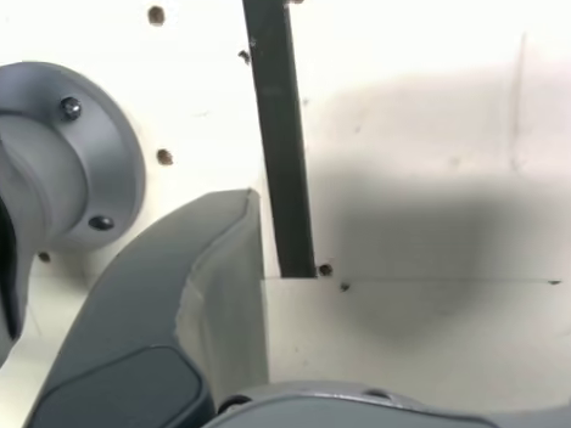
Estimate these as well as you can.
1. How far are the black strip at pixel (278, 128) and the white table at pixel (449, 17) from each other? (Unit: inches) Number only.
3.3
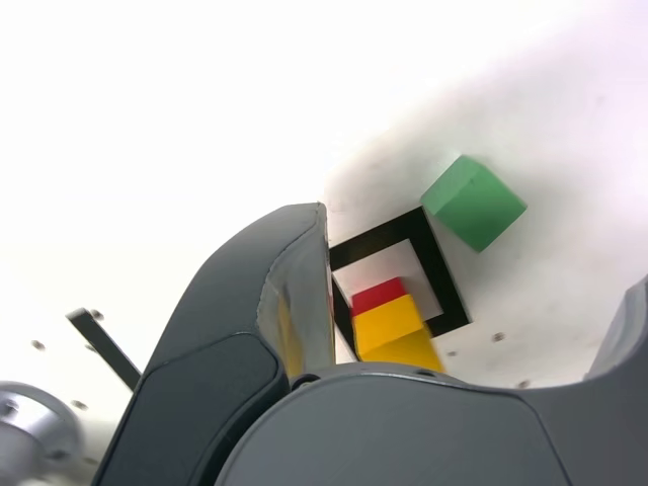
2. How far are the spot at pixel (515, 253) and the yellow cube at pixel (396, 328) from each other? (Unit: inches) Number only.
4.7
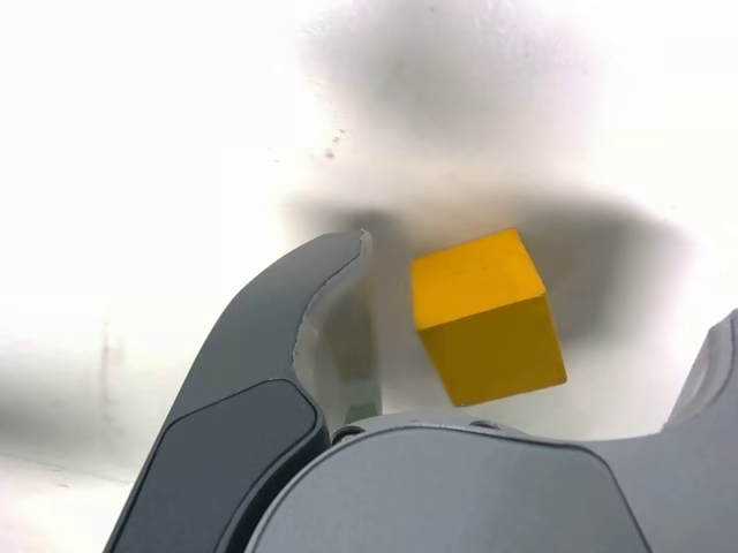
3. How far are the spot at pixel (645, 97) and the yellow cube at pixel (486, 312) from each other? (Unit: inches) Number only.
3.1
